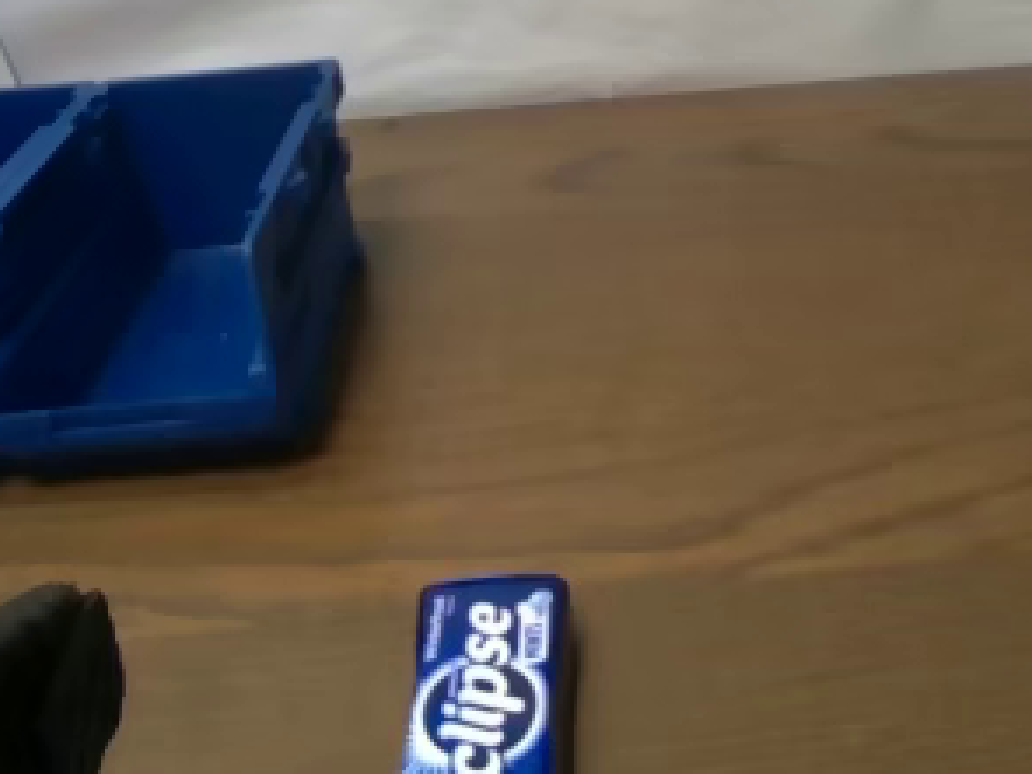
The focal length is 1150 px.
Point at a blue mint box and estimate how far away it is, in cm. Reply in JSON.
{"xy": [495, 688], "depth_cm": 25.9}
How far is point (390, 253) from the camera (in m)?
0.496
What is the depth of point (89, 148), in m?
0.430
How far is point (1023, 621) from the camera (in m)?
0.305
